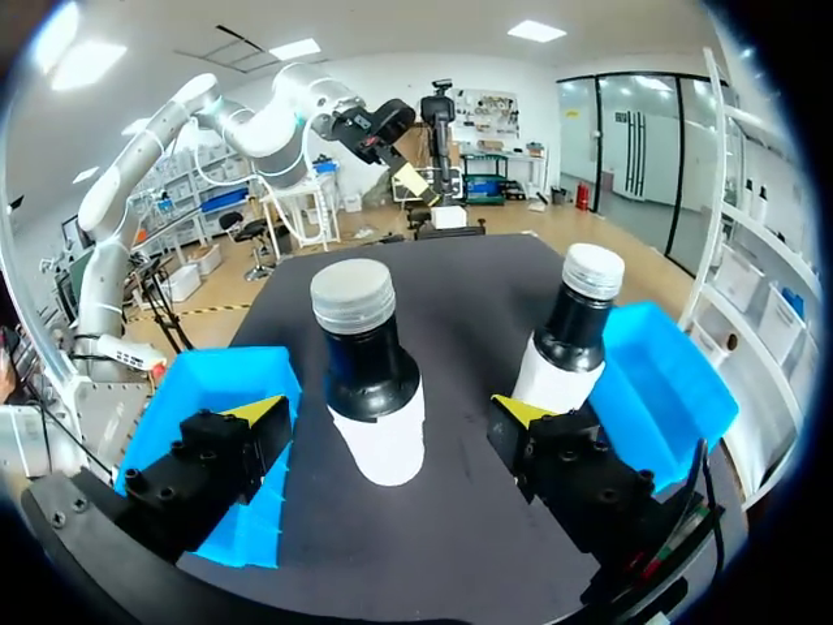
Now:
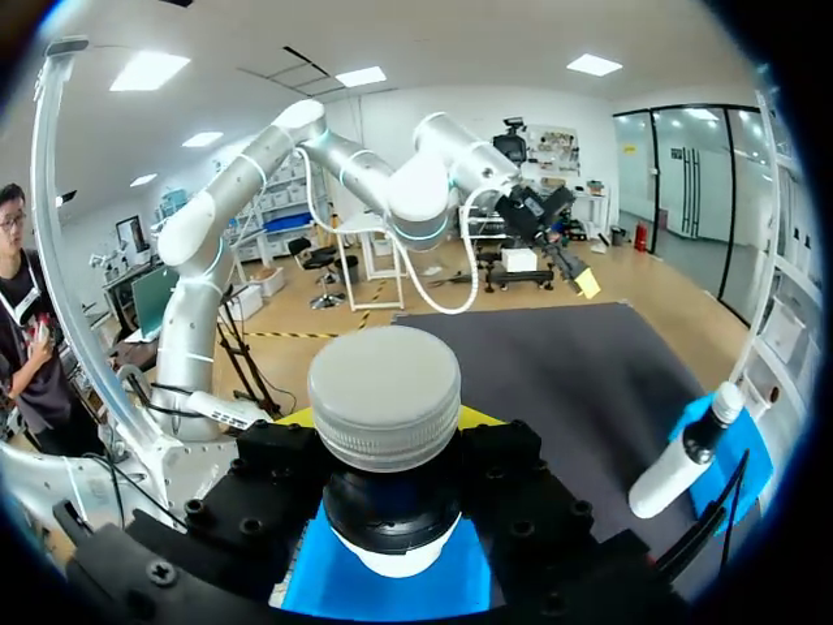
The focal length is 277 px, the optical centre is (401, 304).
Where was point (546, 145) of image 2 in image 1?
[483, 108]
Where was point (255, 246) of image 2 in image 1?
[193, 227]
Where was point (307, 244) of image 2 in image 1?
[239, 217]
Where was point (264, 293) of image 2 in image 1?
[202, 272]
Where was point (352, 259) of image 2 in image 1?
[282, 229]
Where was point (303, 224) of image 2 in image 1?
[239, 200]
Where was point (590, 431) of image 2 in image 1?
[452, 349]
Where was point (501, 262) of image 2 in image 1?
[431, 220]
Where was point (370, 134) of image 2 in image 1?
hidden
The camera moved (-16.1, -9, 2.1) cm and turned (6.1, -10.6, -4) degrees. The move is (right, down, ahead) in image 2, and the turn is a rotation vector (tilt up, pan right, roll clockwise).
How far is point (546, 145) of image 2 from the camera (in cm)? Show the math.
Match in image 1: (483, 108)
Lens distortion: too large to triangulate
Depth by eye ≈ 338.9 cm
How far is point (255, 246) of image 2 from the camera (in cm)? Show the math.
Match in image 1: (193, 227)
Lens distortion: too large to triangulate
Depth by eye ≈ 405.7 cm
